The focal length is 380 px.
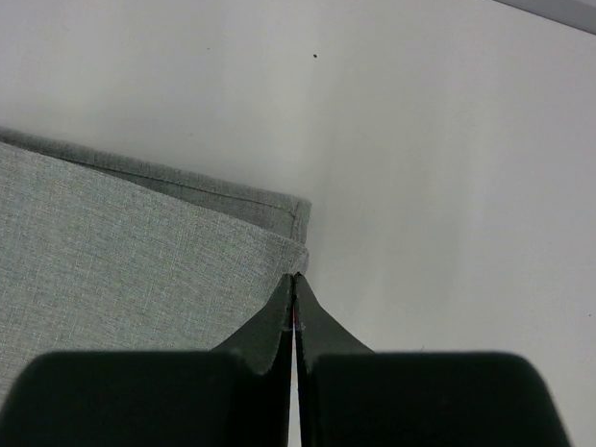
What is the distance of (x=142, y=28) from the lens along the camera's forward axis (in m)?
0.222

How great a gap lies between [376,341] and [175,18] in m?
0.247

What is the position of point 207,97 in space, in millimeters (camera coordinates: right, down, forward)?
(-56, -78, 232)

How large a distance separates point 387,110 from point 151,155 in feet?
0.526

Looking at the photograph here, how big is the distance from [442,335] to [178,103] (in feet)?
0.794

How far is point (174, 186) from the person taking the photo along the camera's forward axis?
0.749 feet

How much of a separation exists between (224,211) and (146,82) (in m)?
0.089

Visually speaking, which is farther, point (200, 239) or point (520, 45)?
point (520, 45)

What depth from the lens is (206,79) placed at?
23.2 cm

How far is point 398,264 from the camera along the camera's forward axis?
266mm

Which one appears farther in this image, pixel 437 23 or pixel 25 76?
pixel 437 23

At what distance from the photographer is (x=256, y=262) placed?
22.3 cm

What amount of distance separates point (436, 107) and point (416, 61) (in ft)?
0.118

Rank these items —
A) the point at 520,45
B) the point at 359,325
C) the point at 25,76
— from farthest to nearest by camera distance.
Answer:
the point at 520,45 → the point at 359,325 → the point at 25,76

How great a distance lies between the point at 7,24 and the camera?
20.5 cm

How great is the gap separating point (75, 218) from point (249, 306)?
11.1 cm

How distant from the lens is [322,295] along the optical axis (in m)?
0.252

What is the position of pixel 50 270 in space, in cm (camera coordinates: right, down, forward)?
(-14.1, 2.7, 21.1)

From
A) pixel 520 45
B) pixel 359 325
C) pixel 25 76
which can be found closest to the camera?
pixel 25 76

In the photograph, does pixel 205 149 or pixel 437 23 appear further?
pixel 437 23

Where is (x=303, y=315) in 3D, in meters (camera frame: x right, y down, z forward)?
(0.001, 0.024, 0.096)

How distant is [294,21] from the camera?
0.806 ft

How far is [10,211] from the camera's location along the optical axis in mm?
204
